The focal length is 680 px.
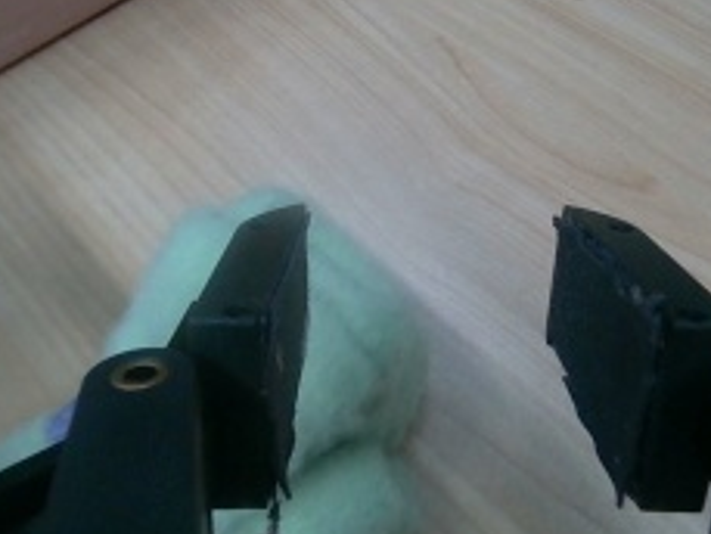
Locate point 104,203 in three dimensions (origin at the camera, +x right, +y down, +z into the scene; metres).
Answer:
(-0.085, -0.022, 0.229)

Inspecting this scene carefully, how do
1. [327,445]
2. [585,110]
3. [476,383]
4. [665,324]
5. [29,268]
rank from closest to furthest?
[665,324] → [327,445] → [476,383] → [29,268] → [585,110]

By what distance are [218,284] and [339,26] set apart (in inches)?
8.28

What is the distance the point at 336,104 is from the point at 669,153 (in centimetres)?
11.8

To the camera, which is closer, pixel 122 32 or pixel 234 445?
pixel 234 445

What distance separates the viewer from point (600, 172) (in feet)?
0.739

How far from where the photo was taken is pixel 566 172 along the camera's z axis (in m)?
0.226

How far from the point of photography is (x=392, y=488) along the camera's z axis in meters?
0.164

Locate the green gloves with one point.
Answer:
(343, 327)

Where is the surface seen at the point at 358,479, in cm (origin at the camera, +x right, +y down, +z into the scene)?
(0.1, 5.0, 16.0)

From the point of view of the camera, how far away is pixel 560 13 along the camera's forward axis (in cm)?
26.4

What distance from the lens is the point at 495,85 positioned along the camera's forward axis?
24.7cm

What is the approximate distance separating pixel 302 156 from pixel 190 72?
2.44 inches

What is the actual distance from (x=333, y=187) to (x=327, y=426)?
9.5 centimetres

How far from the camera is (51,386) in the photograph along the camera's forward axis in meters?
0.198

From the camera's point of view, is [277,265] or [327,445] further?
[327,445]

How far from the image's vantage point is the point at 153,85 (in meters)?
0.255

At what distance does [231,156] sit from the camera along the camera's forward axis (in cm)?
23.6
